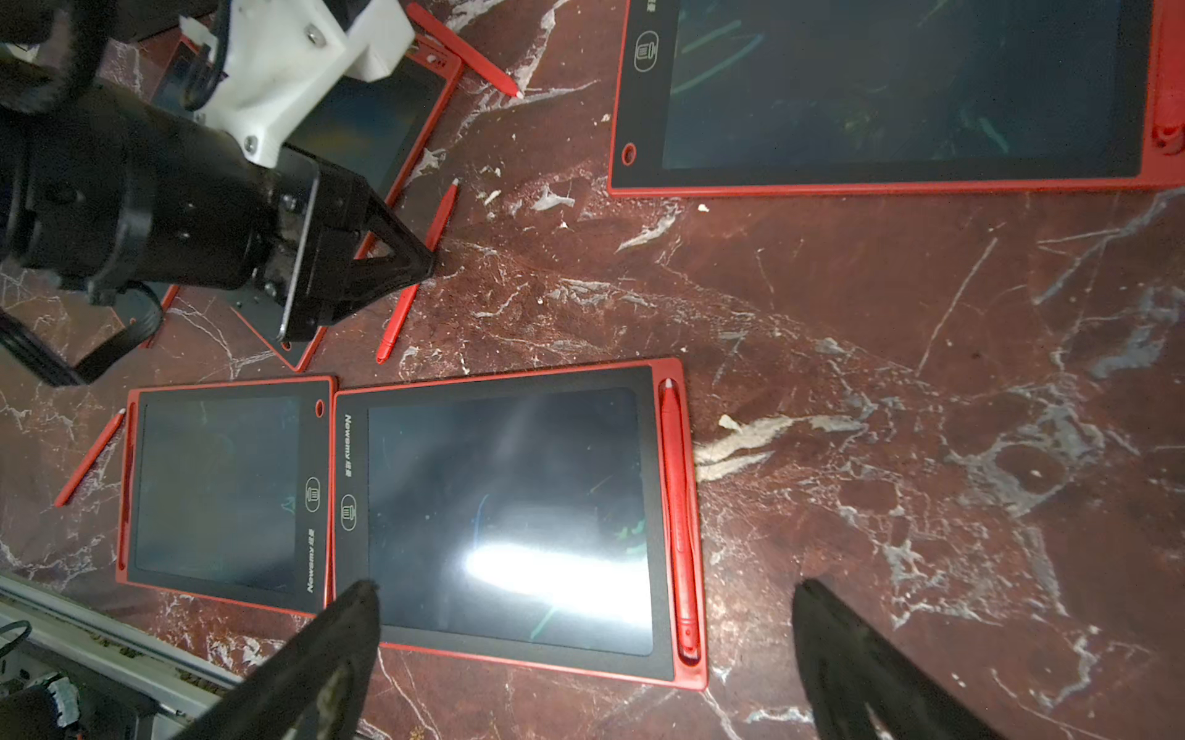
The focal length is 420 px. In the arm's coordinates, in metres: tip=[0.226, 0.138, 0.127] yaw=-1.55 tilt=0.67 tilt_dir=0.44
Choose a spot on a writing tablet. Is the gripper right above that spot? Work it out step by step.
Writing tablet: pixel (503, 494)
Where the gripper would land: (657, 509)
Error right in the picture ~ -0.084 m
Error up in the picture ~ 0.002 m
Picture right, in the arm's axes = (cos(yaw), sin(yaw)) = (cos(-1.55), sin(-1.55)) = (0.021, -1.000)
Picture up, in the arm's axes = (-sin(yaw), cos(yaw)) = (1.000, 0.021)
Move = error right * picture right + error up * picture up = -0.084 * (0.021, -1.000) + 0.002 * (1.000, 0.021) = (0.000, 0.084) m
New position = tip + move = (0.226, 0.138) + (0.000, 0.084) = (0.226, 0.222) m
Length of the move = sqrt(0.000**2 + 0.084**2) = 0.084 m
Lined up (within 0.02 m)? 0.084 >= 0.02, so no
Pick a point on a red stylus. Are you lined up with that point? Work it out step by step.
Red stylus: pixel (450, 196)
Where the gripper would land: (657, 509)
Error right in the picture ~ -0.123 m
Error up in the picture ~ 0.169 m
Picture right, in the arm's axes = (cos(yaw), sin(yaw)) = (cos(-1.55), sin(-1.55)) = (0.021, -1.000)
Picture up, in the arm's axes = (-sin(yaw), cos(yaw)) = (1.000, 0.021)
Move = error right * picture right + error up * picture up = -0.123 * (0.021, -1.000) + 0.169 * (1.000, 0.021) = (0.166, 0.127) m
New position = tip + move = (0.226, 0.138) + (0.166, 0.127) = (0.392, 0.265) m
Length of the move = sqrt(0.166**2 + 0.127**2) = 0.209 m
Lined up (within 0.02 m)? 0.209 >= 0.02, so no
